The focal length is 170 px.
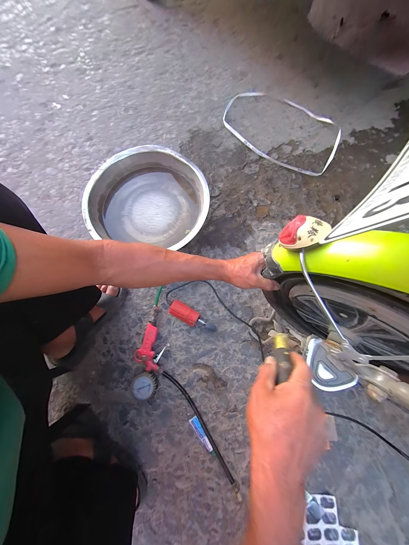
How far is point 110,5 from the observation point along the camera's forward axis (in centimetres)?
99.1

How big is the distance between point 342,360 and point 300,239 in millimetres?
210

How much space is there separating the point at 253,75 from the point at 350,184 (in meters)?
0.686

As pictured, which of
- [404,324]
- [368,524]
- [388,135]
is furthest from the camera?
[388,135]

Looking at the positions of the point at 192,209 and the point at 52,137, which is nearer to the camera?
the point at 192,209

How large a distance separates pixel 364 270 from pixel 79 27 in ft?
5.309

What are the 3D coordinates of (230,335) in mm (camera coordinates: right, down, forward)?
(79, 190, 529)

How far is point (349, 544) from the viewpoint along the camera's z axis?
16.26 inches

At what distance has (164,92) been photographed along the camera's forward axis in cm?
78.2

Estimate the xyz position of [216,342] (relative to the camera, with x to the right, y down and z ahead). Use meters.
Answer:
(0.036, 0.213, 0.529)

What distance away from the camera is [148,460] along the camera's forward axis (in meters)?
0.462

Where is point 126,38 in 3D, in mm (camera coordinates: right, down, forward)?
(-393, -1176, 871)

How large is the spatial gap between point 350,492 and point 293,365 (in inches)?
20.17

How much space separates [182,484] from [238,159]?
103.7 cm

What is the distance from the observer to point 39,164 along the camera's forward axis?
0.690 metres

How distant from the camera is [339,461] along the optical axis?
1.480ft

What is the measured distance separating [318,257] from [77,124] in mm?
1056

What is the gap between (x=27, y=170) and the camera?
68.4 cm

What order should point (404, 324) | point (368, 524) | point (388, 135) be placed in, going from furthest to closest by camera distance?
point (388, 135), point (368, 524), point (404, 324)

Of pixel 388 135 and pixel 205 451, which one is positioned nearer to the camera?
pixel 205 451

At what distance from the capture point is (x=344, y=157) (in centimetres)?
68.3

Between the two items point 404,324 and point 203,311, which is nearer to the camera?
point 404,324

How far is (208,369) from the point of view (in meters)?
0.509
